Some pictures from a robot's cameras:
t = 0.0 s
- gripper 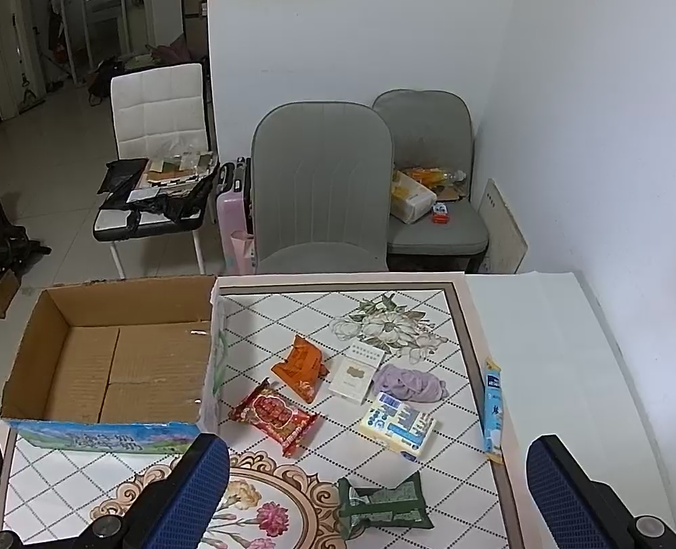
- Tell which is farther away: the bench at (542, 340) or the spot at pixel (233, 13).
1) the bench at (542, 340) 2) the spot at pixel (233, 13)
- 2)
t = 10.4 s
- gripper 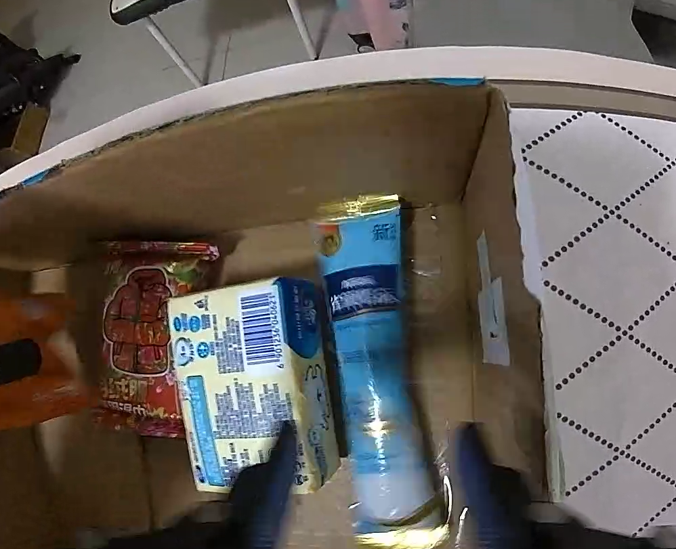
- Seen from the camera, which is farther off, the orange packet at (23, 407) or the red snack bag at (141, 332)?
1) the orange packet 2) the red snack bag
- 2)
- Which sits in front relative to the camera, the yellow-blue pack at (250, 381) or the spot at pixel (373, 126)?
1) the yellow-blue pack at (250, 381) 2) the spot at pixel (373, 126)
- 2)
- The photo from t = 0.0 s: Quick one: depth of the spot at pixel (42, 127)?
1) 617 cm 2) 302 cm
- 2)
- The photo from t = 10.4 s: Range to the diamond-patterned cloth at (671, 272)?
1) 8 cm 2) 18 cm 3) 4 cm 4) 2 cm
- 2)
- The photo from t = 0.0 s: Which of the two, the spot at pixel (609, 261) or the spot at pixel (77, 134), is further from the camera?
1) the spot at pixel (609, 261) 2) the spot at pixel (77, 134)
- 2)
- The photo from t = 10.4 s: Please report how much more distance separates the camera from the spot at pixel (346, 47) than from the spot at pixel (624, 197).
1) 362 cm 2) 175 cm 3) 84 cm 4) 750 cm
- 3)
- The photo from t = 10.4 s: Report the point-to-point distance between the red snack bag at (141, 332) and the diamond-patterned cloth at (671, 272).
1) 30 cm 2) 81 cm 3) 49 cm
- 1)
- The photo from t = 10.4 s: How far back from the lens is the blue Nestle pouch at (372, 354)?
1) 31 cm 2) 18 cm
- 2)
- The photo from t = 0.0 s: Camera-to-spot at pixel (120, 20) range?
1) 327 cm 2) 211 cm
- 1)
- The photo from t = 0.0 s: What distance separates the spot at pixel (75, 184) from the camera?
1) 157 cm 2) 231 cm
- 2)
